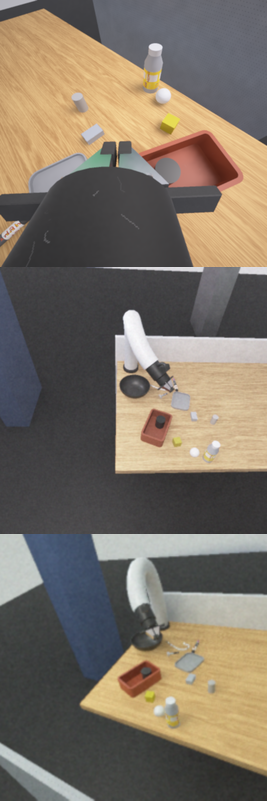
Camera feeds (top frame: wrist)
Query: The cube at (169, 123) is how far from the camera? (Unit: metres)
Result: About 0.289 metres
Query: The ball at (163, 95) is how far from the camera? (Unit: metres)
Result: About 0.326 metres
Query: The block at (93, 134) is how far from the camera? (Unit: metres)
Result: About 0.290 metres
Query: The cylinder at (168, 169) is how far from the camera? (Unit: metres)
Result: About 0.220 metres
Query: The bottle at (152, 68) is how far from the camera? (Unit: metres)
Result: About 0.310 metres
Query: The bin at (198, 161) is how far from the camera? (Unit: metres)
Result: About 0.275 metres
